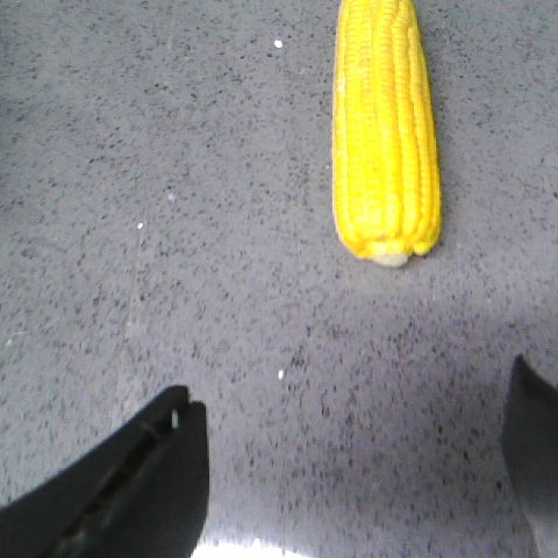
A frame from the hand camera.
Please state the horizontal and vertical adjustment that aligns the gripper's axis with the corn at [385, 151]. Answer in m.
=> 0.016m right, 0.028m up.
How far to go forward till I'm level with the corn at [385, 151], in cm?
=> Around 16.7cm.
